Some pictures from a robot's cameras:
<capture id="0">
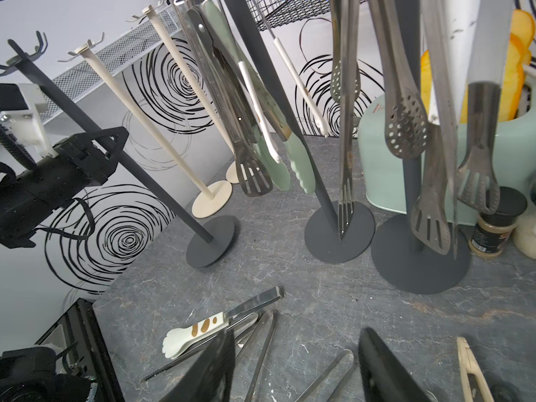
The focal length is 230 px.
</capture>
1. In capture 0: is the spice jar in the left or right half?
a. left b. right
b
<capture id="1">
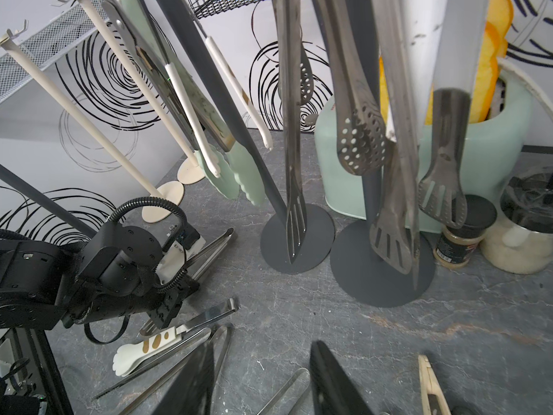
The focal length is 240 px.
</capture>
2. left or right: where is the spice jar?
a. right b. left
a
